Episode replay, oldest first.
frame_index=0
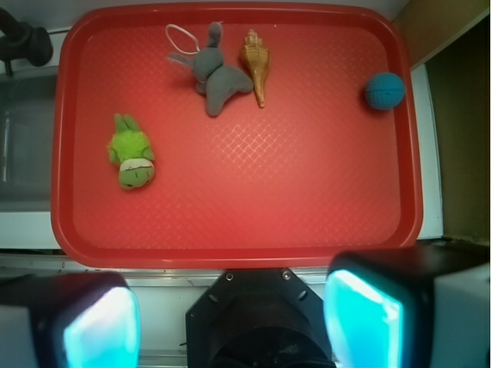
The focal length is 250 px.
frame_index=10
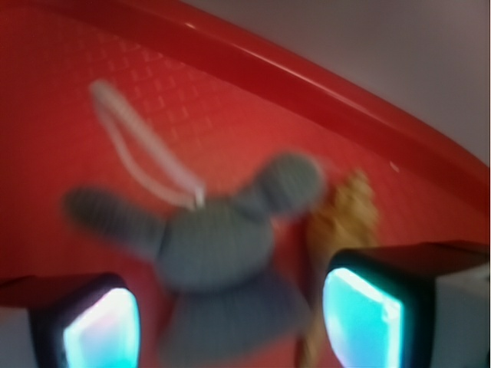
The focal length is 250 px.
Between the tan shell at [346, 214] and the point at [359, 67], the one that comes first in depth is the tan shell at [346, 214].
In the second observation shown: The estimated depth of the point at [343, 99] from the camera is eleven centimetres.
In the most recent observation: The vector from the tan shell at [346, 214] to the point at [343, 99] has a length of six centimetres.
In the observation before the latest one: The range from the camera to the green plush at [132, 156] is twenty-five centimetres.
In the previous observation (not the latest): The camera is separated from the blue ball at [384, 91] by twenty-five centimetres.
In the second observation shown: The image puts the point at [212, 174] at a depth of eleven centimetres.
